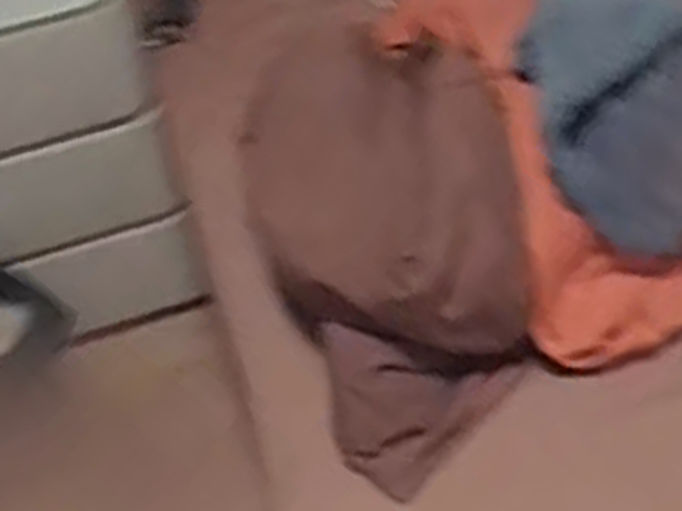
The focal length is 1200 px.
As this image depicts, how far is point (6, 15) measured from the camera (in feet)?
4.820

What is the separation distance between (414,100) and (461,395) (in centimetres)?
27.3

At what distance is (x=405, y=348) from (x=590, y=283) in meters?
0.170

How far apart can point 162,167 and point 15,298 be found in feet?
0.799

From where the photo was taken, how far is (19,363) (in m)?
1.619

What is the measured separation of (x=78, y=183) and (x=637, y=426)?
0.820m

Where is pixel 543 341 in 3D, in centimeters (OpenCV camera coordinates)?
(17.2, 7.4, 101.0)

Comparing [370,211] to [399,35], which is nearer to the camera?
[370,211]

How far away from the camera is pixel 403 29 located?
1277 mm

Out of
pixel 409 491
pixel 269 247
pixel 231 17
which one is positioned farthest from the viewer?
pixel 231 17

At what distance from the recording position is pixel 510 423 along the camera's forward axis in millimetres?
1001

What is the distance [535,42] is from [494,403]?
323 millimetres

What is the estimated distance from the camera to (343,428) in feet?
3.445

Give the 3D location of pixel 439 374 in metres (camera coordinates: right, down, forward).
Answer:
(0.087, 0.104, 1.048)

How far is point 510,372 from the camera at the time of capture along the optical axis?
3.423 feet

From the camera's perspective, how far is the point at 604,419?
3.282 ft

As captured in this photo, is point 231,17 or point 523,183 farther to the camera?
point 231,17

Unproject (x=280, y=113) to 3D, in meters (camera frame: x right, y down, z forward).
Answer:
(-0.063, -0.151, 1.281)

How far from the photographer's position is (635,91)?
1.006 metres

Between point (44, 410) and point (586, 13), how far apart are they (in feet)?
3.232

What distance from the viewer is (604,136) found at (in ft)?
3.292

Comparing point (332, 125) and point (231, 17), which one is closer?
point (332, 125)

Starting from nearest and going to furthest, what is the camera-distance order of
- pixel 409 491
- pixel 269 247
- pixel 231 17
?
pixel 409 491, pixel 269 247, pixel 231 17
